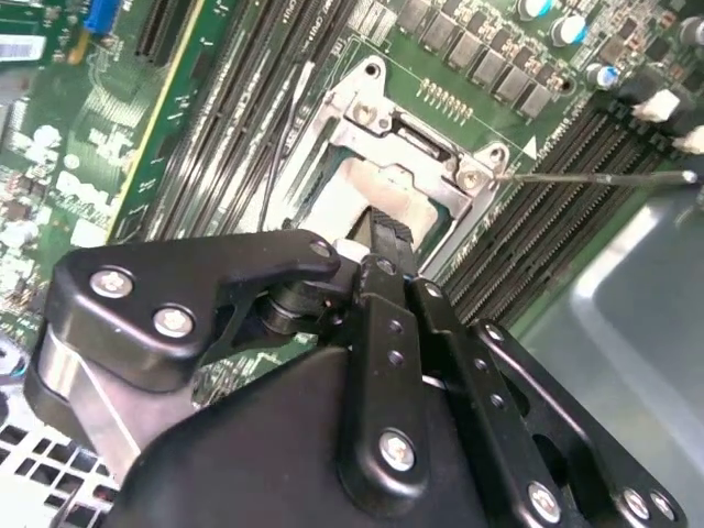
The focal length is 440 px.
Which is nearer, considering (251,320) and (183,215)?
(251,320)

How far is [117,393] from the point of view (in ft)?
0.219

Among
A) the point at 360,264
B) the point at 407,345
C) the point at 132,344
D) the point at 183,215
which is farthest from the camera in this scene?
the point at 183,215

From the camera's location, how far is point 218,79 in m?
0.154

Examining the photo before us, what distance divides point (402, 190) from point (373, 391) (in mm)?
105

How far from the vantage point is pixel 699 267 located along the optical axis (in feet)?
0.477

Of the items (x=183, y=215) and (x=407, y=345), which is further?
(x=183, y=215)

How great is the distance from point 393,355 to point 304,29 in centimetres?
11.7

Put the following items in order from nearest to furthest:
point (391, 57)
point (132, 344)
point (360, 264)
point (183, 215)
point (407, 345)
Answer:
point (132, 344) < point (407, 345) < point (360, 264) < point (391, 57) < point (183, 215)

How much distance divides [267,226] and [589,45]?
134 mm

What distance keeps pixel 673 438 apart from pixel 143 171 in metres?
0.183

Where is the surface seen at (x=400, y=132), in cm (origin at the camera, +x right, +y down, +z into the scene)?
(1.8, -4.7, 15.9)

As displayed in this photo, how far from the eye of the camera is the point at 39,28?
0.121 metres

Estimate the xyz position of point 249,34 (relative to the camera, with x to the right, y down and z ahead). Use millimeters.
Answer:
(-35, -77, 147)

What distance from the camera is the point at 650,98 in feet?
0.464

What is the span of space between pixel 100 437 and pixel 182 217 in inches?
4.76

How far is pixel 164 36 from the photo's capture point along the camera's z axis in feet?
0.467

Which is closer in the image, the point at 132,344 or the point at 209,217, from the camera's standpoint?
the point at 132,344

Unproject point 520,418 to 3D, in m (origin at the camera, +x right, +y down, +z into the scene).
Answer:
(0.034, 0.031, 0.086)

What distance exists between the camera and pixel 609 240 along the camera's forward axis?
0.183 m

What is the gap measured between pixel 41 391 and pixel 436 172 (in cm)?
13.5

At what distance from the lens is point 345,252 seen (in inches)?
5.31

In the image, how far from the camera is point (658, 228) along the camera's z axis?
0.169 meters
